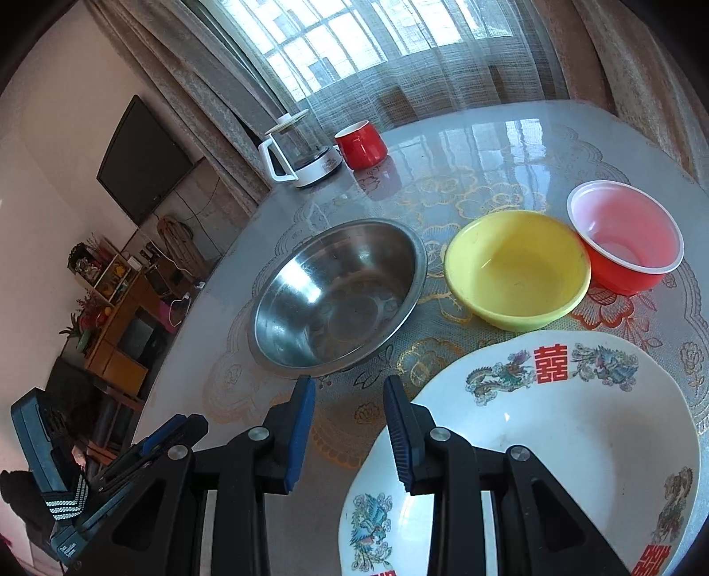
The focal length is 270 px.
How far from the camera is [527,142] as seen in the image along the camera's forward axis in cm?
31.9

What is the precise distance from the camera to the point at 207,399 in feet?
1.000

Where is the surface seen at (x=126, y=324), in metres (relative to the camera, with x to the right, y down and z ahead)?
(-2.119, 0.151, 1.962)

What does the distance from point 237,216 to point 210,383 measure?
1366mm

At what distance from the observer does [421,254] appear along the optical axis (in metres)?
0.201

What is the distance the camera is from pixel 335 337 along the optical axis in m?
0.265

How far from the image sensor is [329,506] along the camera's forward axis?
0.163 meters

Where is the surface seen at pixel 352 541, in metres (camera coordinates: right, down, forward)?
(0.002, 0.117, 0.100)

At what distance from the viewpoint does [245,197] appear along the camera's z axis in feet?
3.903

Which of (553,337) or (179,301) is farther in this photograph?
(179,301)

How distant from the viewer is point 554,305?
0.541 feet

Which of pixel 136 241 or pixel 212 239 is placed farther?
pixel 136 241

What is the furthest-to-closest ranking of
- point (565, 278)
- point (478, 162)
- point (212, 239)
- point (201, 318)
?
point (212, 239)
point (201, 318)
point (478, 162)
point (565, 278)

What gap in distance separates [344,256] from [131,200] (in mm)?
2047

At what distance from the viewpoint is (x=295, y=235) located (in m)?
0.458

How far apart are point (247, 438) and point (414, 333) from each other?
176mm

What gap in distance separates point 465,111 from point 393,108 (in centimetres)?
39.1

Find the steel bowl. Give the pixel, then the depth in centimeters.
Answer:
[336,291], 29.6 centimeters
